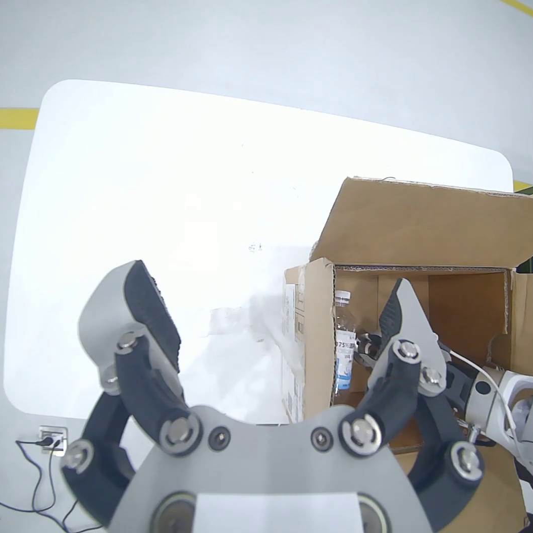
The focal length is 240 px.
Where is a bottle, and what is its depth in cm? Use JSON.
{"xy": [345, 324], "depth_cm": 39.8}
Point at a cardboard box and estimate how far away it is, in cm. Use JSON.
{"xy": [457, 243], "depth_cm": 26.6}
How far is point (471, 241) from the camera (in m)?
0.263
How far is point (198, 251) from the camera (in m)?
0.425
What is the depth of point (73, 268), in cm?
39.1
